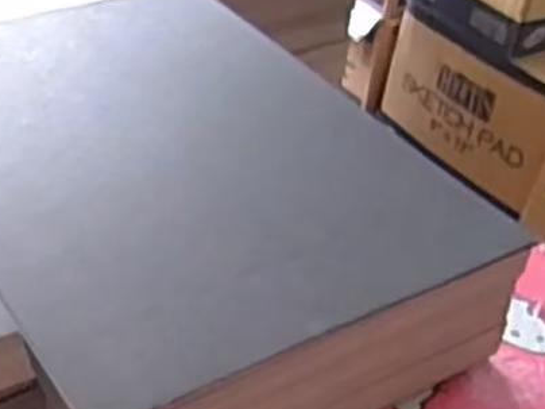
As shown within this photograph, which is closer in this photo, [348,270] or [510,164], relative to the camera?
[348,270]

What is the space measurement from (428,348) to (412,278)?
8.7 cm

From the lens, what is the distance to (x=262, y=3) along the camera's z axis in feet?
6.555

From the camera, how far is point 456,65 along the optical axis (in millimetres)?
2053

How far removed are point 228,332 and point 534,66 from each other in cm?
141.5

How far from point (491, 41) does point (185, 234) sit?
1.364 m

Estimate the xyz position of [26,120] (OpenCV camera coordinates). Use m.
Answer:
(-0.214, -0.073, 0.820)

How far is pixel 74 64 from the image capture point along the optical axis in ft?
2.952

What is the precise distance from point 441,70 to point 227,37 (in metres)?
1.201

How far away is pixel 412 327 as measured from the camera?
712 millimetres

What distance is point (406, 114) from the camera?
2237mm

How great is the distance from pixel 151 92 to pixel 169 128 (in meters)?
0.057

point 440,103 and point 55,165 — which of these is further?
point 440,103

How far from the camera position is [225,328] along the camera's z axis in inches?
25.49

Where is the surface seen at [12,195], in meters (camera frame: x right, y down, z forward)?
(-0.202, -0.008, 0.729)

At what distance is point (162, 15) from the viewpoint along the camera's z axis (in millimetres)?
982

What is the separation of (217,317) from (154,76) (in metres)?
0.323

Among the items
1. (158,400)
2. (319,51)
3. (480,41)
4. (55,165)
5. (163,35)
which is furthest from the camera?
(319,51)

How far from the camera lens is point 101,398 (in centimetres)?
58.8

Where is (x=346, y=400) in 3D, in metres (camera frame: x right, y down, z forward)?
(0.054, 0.147, 0.728)

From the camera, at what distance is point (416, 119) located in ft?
7.223

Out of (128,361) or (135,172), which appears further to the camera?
(135,172)

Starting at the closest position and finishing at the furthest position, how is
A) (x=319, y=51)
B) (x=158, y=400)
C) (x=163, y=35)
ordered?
(x=158, y=400)
(x=163, y=35)
(x=319, y=51)
